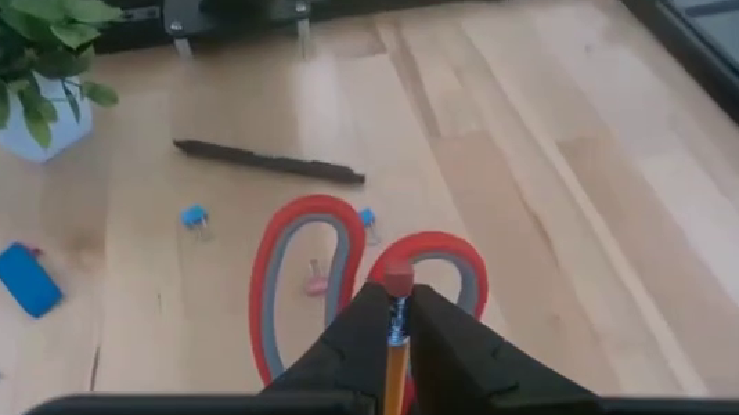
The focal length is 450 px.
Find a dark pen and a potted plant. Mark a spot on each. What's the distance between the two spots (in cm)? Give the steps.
Dark pen: pixel (269, 161), depth ≈ 32.7 cm
Potted plant: pixel (11, 61), depth ≈ 26.1 cm
Offset across the image ≈ 14.7 cm
Depth offset = 32.7 − 26.1 = 6.6 cm
Distance = √(offset across the image² + depth offset²) = √(14.7² + 6.6²) = 16.1 cm
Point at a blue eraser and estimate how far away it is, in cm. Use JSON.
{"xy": [24, 278], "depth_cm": 27.5}
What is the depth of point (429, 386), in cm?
8.3
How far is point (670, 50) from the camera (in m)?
0.388
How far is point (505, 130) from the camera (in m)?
0.347
